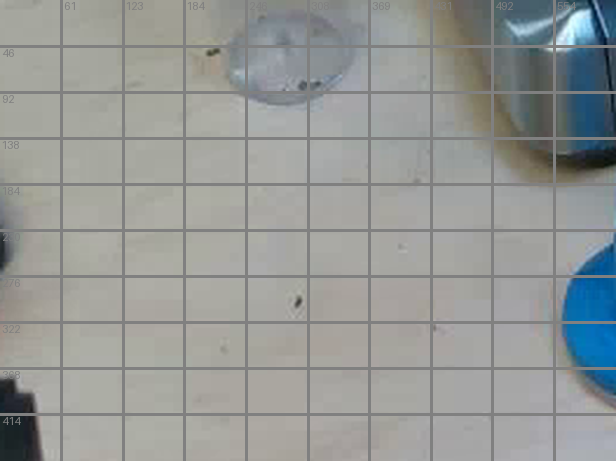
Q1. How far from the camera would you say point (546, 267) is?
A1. ~39.8 cm.

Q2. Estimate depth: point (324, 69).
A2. ~44.3 cm.

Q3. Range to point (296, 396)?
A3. ~38.4 cm.

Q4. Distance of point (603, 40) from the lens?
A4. ~37.9 cm.

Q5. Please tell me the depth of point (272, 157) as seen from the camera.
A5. ~43.5 cm.

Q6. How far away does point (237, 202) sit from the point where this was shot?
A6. ~42.6 cm.

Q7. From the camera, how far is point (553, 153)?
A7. ~40.0 cm.

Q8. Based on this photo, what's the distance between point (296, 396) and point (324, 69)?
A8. ~11.2 cm.

